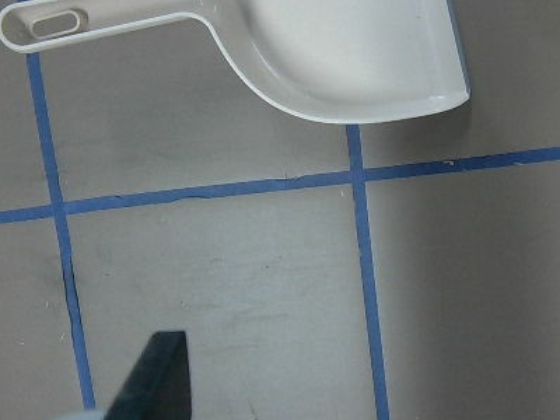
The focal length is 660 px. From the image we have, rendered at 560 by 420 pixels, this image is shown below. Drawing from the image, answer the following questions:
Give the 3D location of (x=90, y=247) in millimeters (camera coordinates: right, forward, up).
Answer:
(-150, 539, -29)

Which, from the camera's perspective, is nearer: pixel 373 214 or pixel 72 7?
pixel 72 7

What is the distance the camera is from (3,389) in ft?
1.88

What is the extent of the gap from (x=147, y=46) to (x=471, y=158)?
10.25 inches

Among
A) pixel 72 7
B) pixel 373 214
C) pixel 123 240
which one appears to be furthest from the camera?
pixel 123 240

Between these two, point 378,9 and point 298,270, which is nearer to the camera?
point 378,9

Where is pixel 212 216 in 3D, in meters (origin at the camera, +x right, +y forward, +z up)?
(-0.053, 0.520, -0.005)

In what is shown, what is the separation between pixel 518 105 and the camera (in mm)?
471

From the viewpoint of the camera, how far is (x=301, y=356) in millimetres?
528

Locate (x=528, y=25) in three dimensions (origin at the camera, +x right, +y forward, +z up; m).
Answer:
(0.182, 0.461, 0.135)

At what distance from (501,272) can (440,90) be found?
0.483 ft

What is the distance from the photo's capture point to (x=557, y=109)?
1.533 ft

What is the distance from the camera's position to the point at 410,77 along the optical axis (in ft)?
1.56

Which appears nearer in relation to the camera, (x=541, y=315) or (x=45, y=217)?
(x=541, y=315)

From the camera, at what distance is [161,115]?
51.2cm

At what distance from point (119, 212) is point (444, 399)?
296 millimetres

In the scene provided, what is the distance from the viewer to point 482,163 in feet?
1.58

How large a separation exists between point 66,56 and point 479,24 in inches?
12.41

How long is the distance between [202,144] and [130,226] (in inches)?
3.43

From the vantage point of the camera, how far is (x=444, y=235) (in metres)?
0.49

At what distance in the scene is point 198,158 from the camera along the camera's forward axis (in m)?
0.51

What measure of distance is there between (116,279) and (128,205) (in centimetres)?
6.1

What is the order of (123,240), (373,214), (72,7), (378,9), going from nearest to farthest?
1. (72,7)
2. (378,9)
3. (373,214)
4. (123,240)
